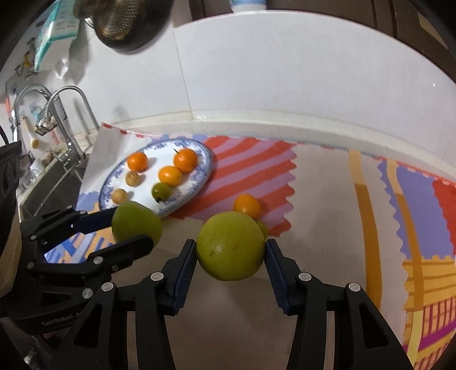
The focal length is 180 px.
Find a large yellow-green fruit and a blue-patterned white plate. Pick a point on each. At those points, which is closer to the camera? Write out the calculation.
Large yellow-green fruit: pixel (230, 243), depth ~ 9.8 cm
Blue-patterned white plate: pixel (160, 152), depth ~ 33.5 cm
Depths: 9.8 < 33.5
Answer: large yellow-green fruit
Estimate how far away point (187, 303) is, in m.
0.146
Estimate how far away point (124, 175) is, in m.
0.300
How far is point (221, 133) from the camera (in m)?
0.331
